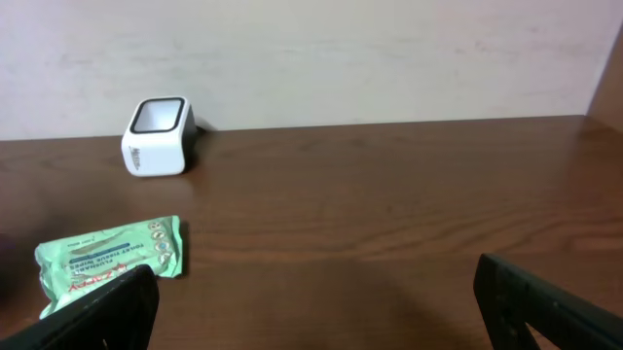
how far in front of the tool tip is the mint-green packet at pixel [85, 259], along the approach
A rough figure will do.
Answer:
15 cm
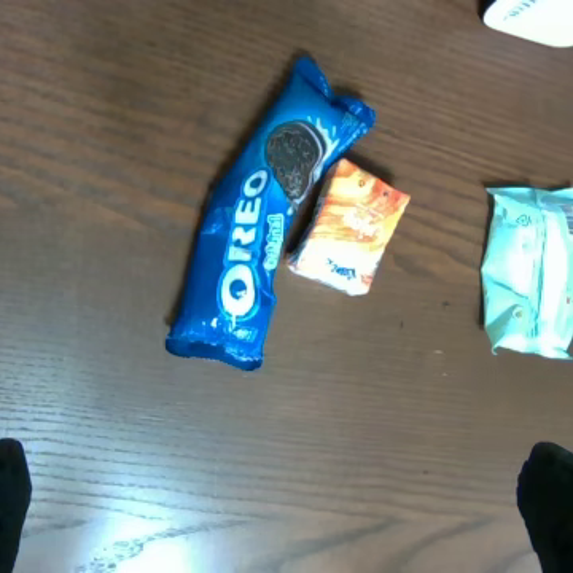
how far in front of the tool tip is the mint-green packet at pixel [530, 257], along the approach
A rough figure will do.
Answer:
26 cm
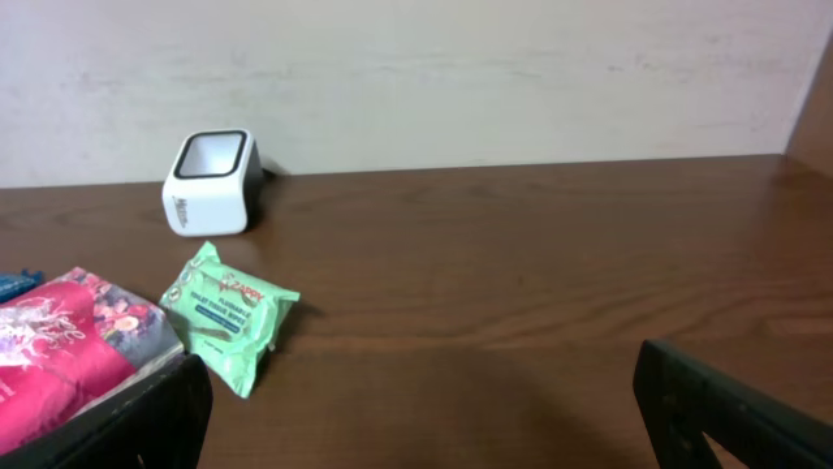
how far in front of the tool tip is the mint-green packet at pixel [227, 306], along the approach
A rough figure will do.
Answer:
19 cm
